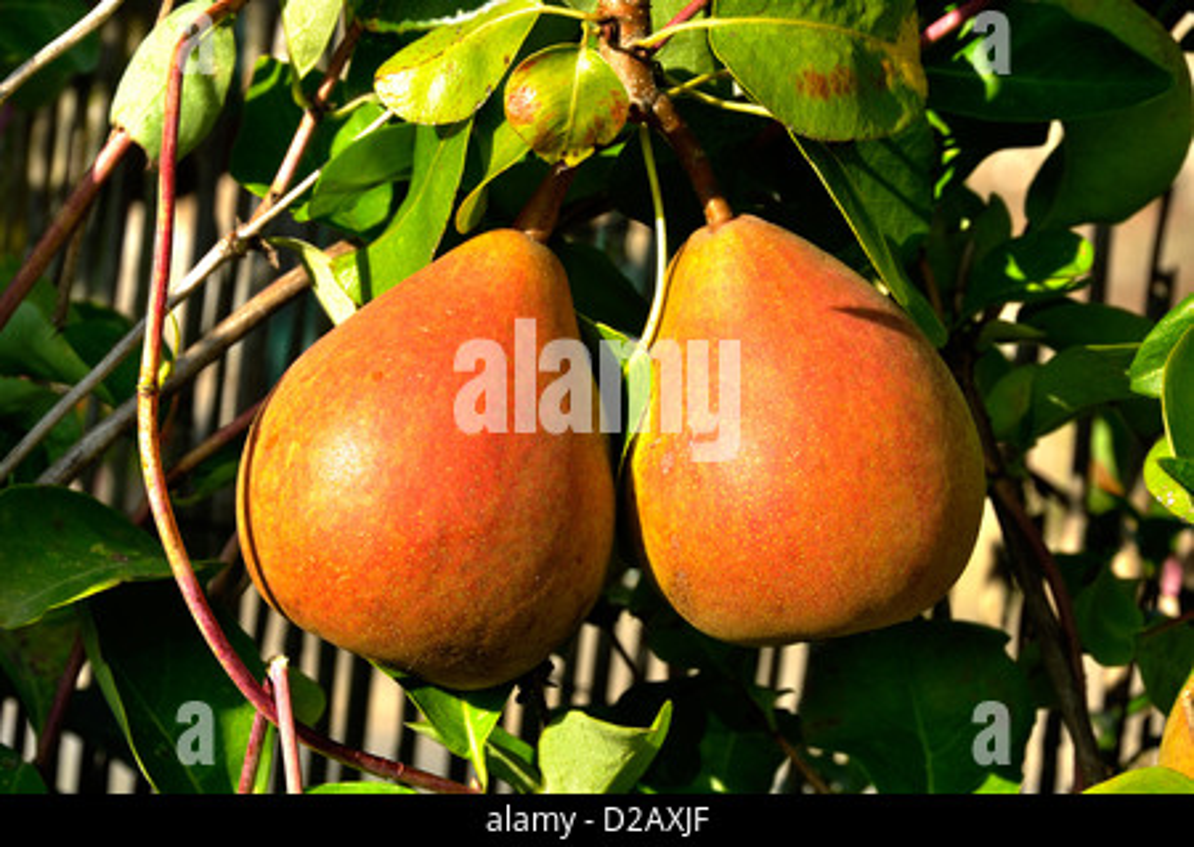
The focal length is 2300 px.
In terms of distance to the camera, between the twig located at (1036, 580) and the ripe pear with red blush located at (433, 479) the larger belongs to the twig.
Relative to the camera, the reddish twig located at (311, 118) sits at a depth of 521 mm.
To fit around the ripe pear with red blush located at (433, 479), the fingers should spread 71 mm.
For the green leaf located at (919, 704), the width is 41 mm.
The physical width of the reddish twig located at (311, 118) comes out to 4 mm.
